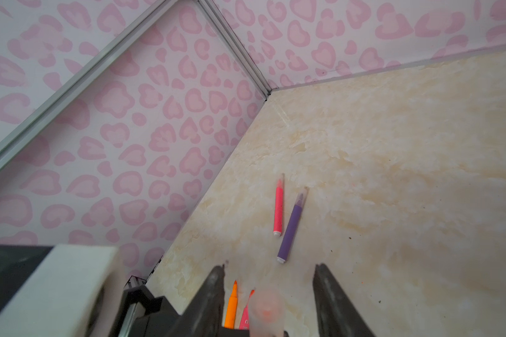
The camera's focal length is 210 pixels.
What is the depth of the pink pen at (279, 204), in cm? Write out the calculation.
Actual size ≈ 13.6 cm
Endpoints: (277, 236), (281, 174)
Apparent size = √((281 - 277)² + (236 - 174)²) = 62 px
Depth = focal length × actual size / apparent size = 210 × 13.6 / 62 = 46.1 cm
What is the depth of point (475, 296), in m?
0.215
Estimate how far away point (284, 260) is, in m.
0.353
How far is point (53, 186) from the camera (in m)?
0.496
